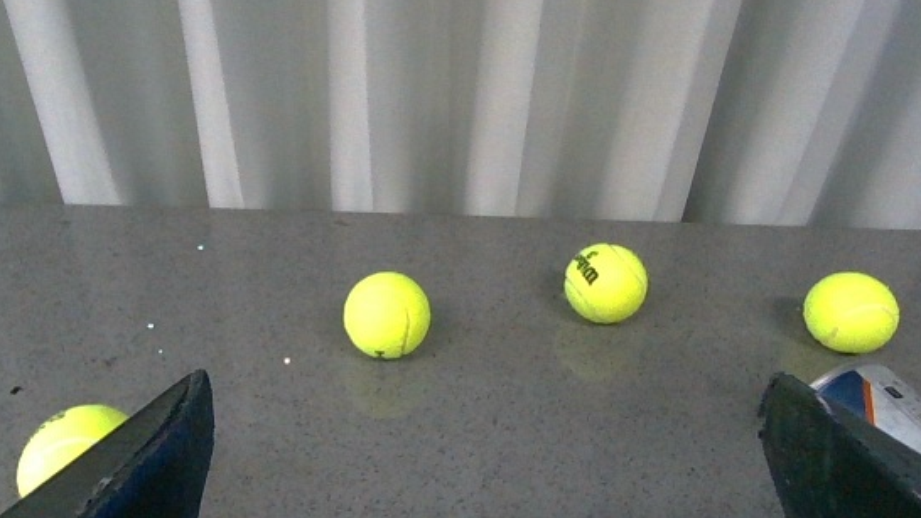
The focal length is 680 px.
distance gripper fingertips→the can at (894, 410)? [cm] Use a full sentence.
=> Right now, the can at (894, 410) is 42.0 centimetres from the gripper tips.
